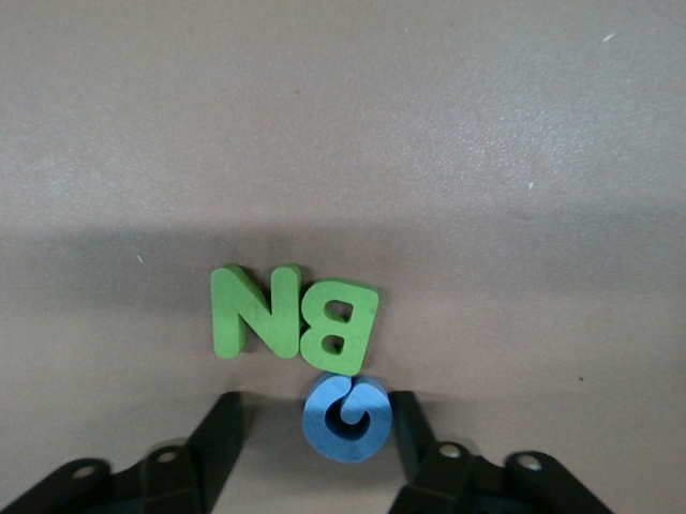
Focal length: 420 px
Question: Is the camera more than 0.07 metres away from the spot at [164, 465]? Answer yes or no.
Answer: Yes

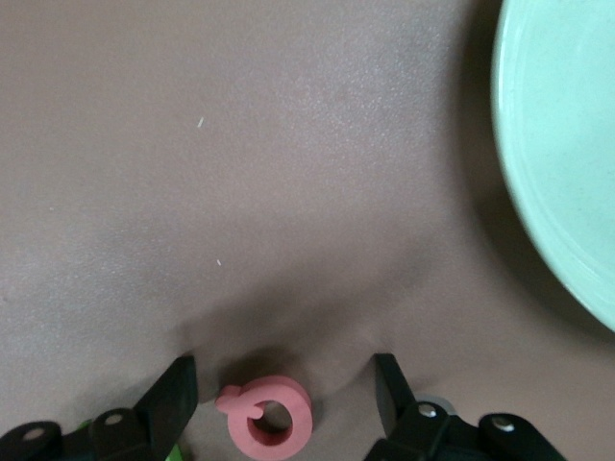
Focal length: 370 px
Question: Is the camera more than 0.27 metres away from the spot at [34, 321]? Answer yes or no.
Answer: No

